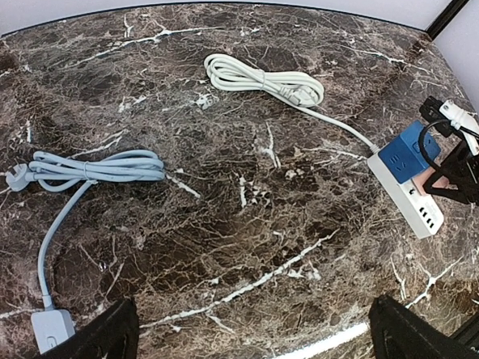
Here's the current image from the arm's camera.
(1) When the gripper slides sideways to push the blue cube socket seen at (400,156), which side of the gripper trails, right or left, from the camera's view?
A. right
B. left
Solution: B
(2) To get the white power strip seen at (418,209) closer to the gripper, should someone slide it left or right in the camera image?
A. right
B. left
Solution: B
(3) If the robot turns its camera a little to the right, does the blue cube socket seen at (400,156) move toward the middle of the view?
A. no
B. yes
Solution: B
